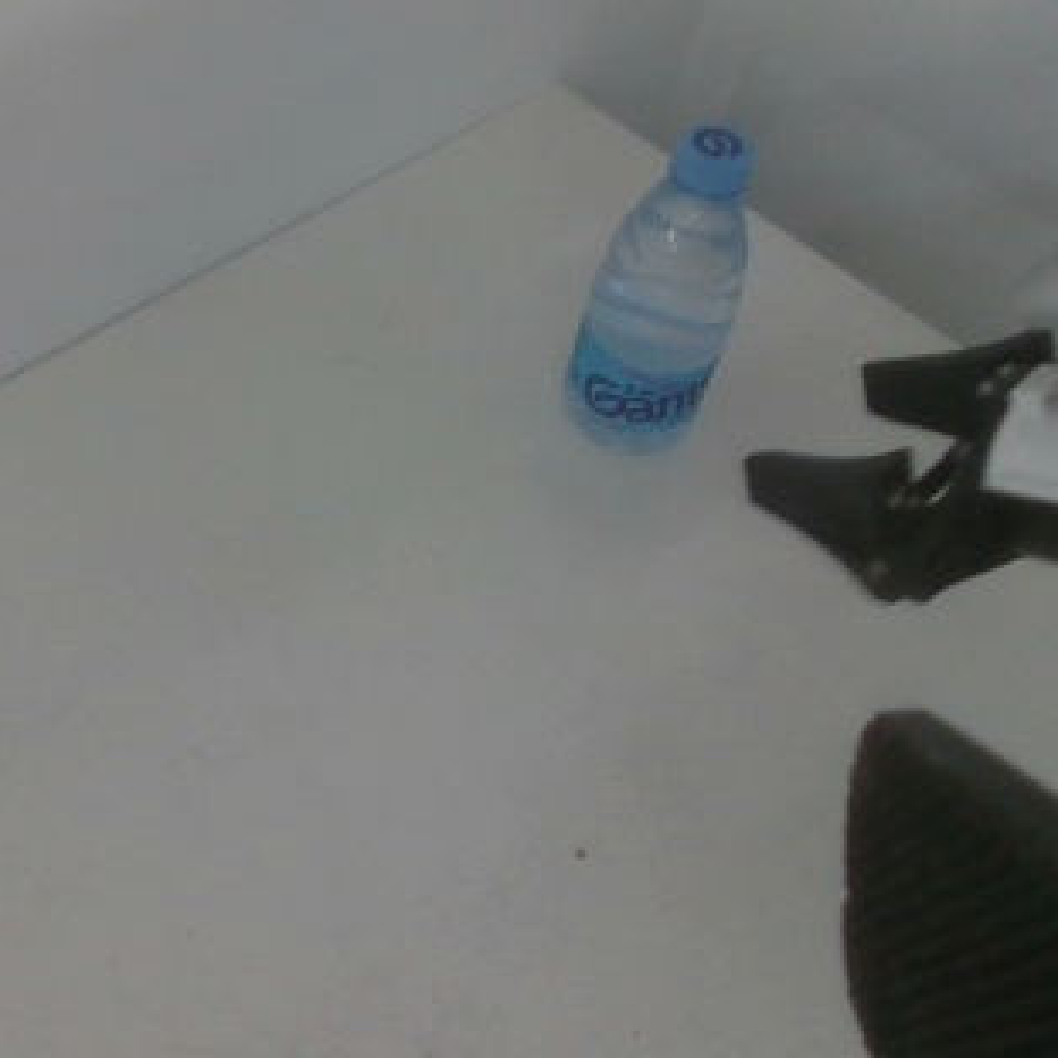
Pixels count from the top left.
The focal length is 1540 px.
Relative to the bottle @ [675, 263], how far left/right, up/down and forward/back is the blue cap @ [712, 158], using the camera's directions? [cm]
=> Right by 1.3 centimetres, up by 4.2 centimetres and back by 1.0 centimetres
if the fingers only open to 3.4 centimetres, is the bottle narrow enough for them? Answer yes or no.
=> No
